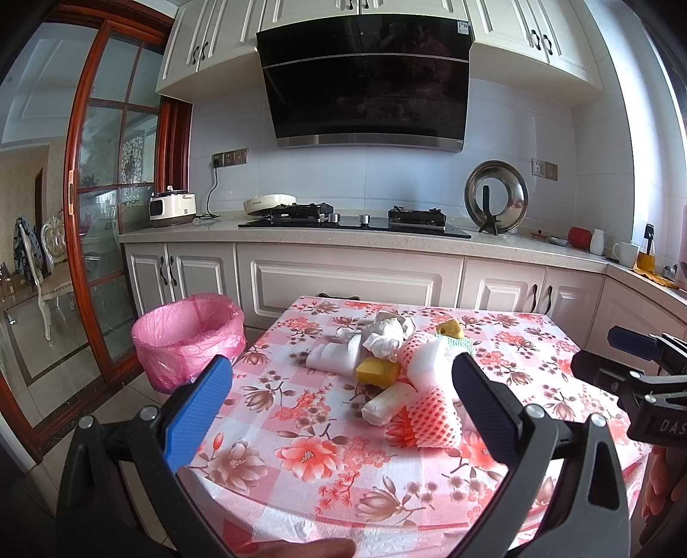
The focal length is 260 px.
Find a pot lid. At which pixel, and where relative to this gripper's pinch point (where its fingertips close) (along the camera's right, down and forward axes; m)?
(496, 198), offset (0.622, -0.376, 0.773)

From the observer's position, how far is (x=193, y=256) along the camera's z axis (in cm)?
90.7

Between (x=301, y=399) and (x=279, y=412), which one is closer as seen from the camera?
(x=279, y=412)

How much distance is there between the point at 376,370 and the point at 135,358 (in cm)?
155.6

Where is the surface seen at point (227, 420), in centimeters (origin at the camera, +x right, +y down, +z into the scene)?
(-17.1, 20.4, 32.8)

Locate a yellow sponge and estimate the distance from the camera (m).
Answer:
(377, 369), 0.415 m

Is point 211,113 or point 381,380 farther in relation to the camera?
point 211,113

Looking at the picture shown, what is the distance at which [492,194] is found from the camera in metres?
0.91

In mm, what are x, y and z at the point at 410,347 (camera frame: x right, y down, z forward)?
(109, 104, 409)

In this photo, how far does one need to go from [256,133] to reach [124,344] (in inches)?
57.75

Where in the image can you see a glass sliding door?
(107, 206)

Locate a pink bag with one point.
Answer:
[189, 335]

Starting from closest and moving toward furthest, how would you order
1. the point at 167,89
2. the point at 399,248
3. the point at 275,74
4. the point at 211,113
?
1. the point at 399,248
2. the point at 275,74
3. the point at 167,89
4. the point at 211,113

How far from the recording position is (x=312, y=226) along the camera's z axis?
82.9 centimetres

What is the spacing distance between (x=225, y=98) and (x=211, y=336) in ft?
5.08

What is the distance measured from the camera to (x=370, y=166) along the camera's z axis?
1.21 meters

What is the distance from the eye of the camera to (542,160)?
97.7cm

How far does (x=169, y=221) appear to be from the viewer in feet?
3.74

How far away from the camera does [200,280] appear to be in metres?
0.94

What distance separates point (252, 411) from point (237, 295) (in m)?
0.64

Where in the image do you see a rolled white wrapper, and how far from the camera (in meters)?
(384, 404), 0.347 meters

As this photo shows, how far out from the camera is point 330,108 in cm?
99.0

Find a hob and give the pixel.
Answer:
(357, 219)
